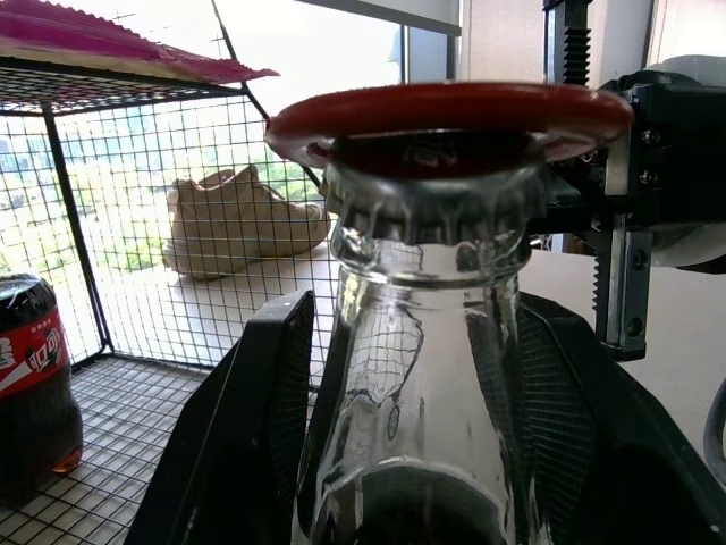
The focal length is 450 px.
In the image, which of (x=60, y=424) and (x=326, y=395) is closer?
(x=326, y=395)

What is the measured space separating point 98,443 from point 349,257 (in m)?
0.283

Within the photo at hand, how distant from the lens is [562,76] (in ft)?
0.429

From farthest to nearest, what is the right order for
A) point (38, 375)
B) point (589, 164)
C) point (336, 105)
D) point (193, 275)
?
point (193, 275) > point (38, 375) > point (589, 164) > point (336, 105)

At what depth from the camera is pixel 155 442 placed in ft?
0.900

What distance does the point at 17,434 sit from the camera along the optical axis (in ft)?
0.708

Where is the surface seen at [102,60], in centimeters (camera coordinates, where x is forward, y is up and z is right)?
(16.5, 7.8, -9.7)

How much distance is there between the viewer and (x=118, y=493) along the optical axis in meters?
0.235

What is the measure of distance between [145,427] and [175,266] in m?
0.303

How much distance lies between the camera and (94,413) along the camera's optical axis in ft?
1.000

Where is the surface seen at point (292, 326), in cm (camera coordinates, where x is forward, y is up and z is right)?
(7.6, -0.9, -1.2)

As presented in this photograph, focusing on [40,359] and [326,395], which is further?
[40,359]

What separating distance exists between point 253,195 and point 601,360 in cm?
54.0

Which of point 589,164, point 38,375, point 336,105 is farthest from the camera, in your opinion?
point 38,375

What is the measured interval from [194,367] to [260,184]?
297 millimetres

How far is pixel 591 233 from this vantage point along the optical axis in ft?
0.468

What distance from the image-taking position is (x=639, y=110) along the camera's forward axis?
0.123 metres

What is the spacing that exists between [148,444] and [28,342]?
3.86 inches

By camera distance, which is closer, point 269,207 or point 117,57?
point 117,57

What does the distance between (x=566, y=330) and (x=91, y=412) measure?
332 millimetres

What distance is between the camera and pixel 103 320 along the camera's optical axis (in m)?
0.381

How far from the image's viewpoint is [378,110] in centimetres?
5.4

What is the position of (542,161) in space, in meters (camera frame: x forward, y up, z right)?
(0.066, 0.016, 0.026)
